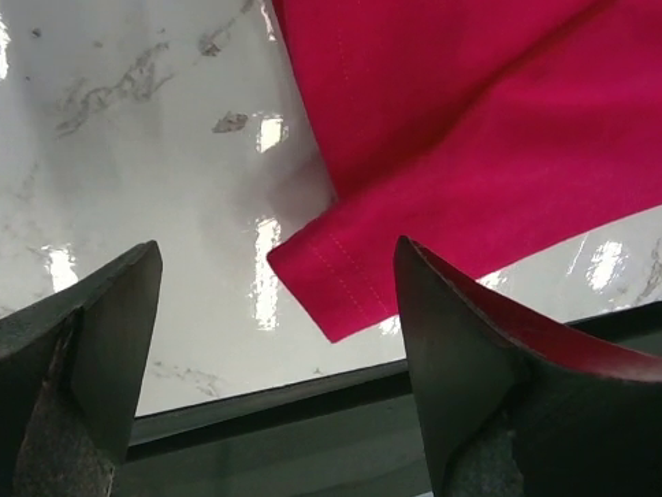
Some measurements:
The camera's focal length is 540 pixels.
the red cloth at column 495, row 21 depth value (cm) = 16.3
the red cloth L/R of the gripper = right
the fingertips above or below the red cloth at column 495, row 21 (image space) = below
